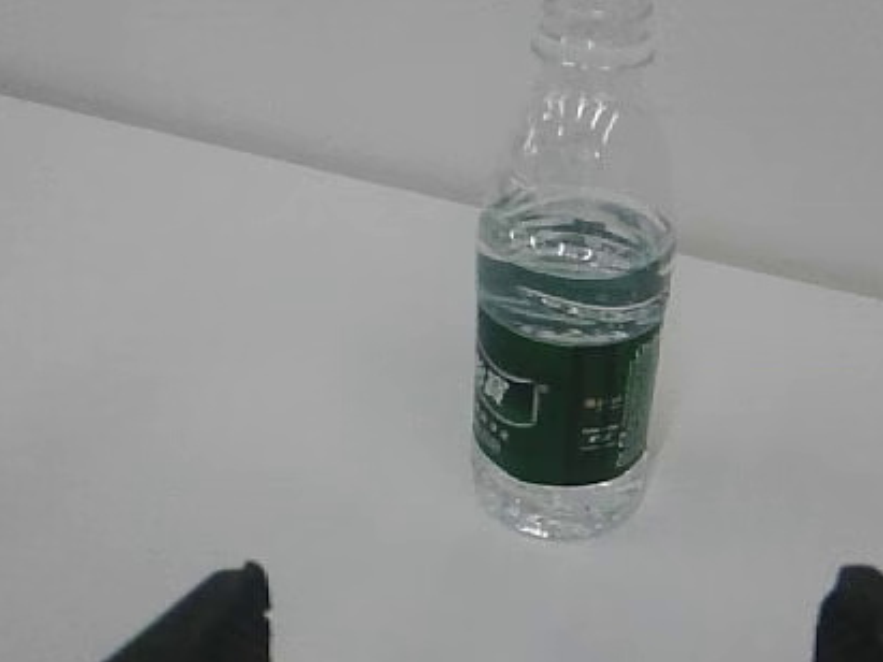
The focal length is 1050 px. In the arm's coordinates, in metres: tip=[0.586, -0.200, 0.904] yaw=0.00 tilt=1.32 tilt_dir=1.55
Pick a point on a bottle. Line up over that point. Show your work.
Bottle: at (570, 267)
Where the gripper would land: below the image
Error right in the image ≈ 0.018 m
Error up in the image ≈ 0.176 m
Image right, in the arm's axes = (cos(yaw), sin(yaw)) = (cos(0.00), sin(0.00)) = (1.000, 0.000)
Image up, in the arm's axes = (-sin(yaw), cos(yaw)) = (0.000, 1.000)
Move = error right · image right + error up · image up = 0.018 · (1.000, 0.000) + 0.176 · (0.000, 1.000) = (0.018, 0.176) m
Target = tip + move = (0.586, -0.200) + (0.018, 0.176) = (0.604, -0.024) m
Distance to move = √(0.018² + 0.176²) = 0.177 m
Already lined up (within 0.02 m)? 0.177 ≥ 0.02, so no
